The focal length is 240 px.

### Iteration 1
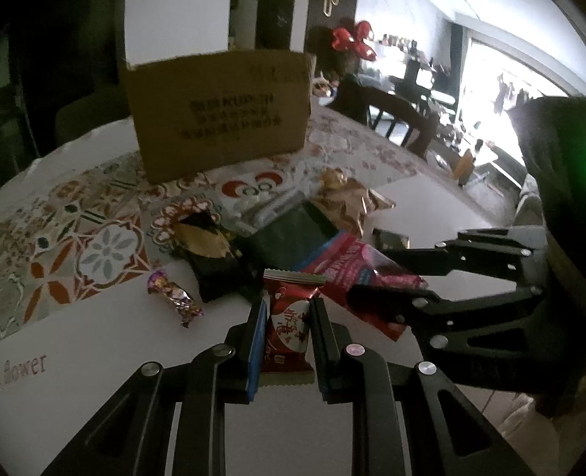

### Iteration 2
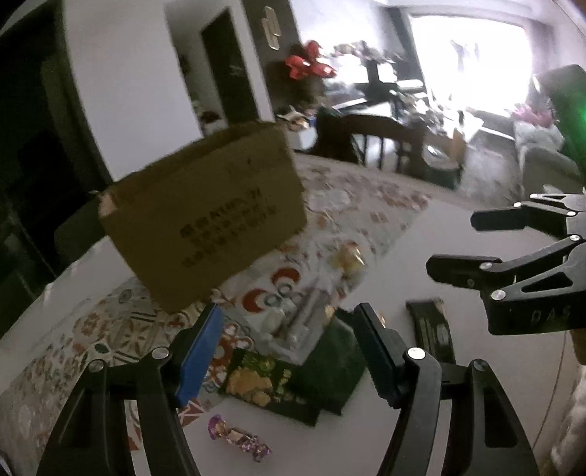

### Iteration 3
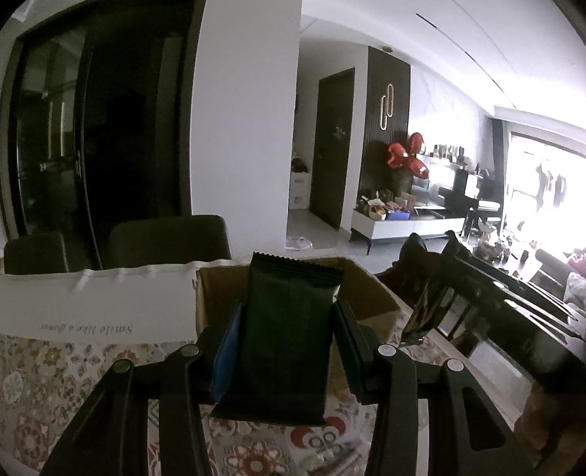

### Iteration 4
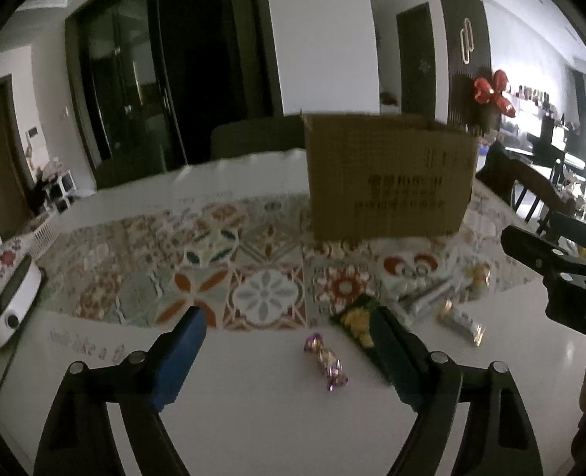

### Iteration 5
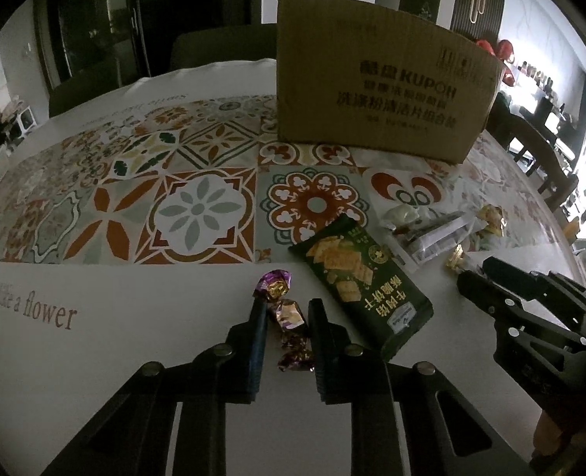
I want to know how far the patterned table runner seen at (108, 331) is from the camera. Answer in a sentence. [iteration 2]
By my estimate, the patterned table runner seen at (108, 331) is 25.5cm from the camera.
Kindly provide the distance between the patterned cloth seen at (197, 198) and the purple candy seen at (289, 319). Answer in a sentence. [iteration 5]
The real-world distance between the patterned cloth seen at (197, 198) and the purple candy seen at (289, 319) is approximately 12.5cm.
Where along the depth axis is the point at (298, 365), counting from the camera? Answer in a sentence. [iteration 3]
Relative to the camera, the point at (298, 365) sits at a depth of 9.7cm.
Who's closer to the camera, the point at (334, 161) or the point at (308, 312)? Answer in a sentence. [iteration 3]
When the point at (334, 161) and the point at (308, 312) are compared by distance to the camera, the closer is the point at (308, 312).
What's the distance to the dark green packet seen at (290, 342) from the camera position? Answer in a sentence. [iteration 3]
The distance between the lens and the dark green packet seen at (290, 342) is 10.4cm.
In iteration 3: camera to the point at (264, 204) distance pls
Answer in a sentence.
Seen from the camera, the point at (264, 204) lies at a depth of 144.8cm.
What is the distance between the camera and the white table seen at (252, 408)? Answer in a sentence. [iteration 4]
By my estimate, the white table seen at (252, 408) is 15.8cm from the camera.
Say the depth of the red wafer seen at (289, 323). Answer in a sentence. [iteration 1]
By my estimate, the red wafer seen at (289, 323) is 11.2cm from the camera.
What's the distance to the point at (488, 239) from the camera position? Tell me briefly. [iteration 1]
Measured from the camera, the point at (488, 239) is 12.4cm away.
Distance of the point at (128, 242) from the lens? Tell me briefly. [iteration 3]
The point at (128, 242) sits 56.5cm from the camera.
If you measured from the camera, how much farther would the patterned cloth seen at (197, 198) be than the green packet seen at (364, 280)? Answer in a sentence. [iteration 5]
The depth of the patterned cloth seen at (197, 198) exceeds that of the green packet seen at (364, 280) by 4.7cm.
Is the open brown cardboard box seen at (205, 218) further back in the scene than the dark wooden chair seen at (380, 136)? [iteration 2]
No.
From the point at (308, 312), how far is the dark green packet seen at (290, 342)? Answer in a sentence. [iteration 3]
Going straight from the point at (308, 312) to the dark green packet seen at (290, 342) covers 1.8cm.
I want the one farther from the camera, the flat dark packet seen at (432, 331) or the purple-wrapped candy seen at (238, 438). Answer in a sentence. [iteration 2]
Of the flat dark packet seen at (432, 331) and the purple-wrapped candy seen at (238, 438), the camera is farther from the flat dark packet.
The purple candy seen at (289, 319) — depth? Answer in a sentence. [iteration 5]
The z-distance from the camera to the purple candy seen at (289, 319) is 10.4cm.
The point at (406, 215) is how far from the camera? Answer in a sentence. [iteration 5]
From where the picture was taken, the point at (406, 215) is about 16.5cm away.
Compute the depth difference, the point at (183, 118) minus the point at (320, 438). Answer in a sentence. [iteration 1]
The camera's distance to the point at (183, 118) is greater than its distance to the point at (320, 438) by 11.5cm.
